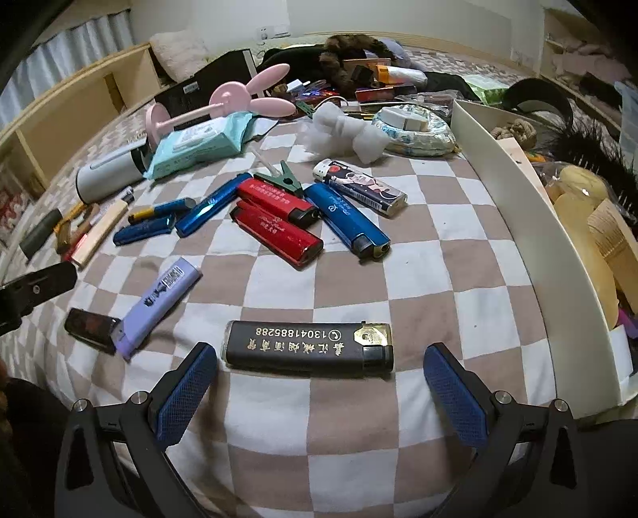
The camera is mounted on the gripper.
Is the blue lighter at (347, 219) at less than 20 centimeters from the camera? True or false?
True.
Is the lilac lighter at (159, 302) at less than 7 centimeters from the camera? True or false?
False.
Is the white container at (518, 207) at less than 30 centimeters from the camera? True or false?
True.
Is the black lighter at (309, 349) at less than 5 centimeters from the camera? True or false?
False.
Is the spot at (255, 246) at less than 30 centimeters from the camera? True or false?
True.
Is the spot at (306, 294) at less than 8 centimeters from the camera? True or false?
False.
